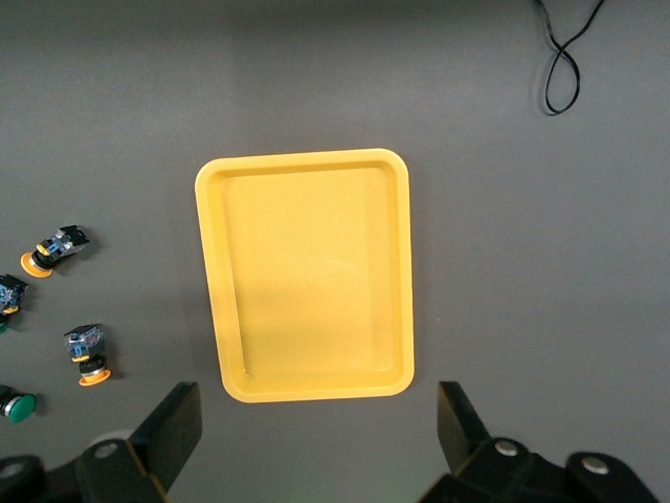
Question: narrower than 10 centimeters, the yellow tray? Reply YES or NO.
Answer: NO

